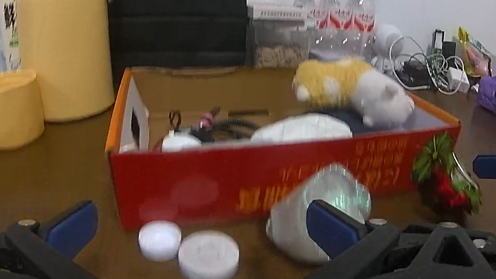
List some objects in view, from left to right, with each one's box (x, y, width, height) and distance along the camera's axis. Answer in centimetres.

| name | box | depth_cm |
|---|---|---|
| red cardboard box | [105, 68, 355, 161] | 22.3 |
| clear plastic wrapped object | [267, 163, 104, 102] | 19.4 |
| plush toy | [293, 58, 121, 70] | 29.4 |

